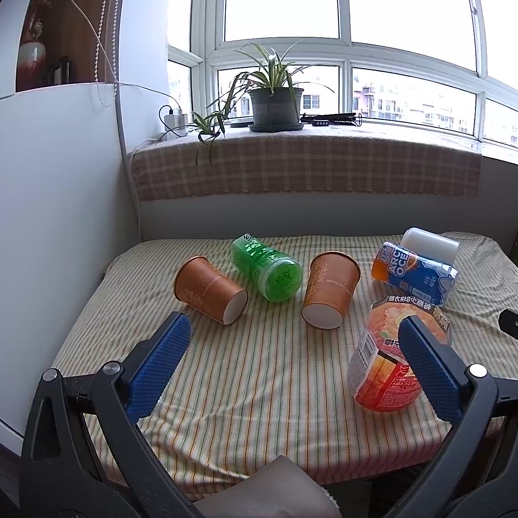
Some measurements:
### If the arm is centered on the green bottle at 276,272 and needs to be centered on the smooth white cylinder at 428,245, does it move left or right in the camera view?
right

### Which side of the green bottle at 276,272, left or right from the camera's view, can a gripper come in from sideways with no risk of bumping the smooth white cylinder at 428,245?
left

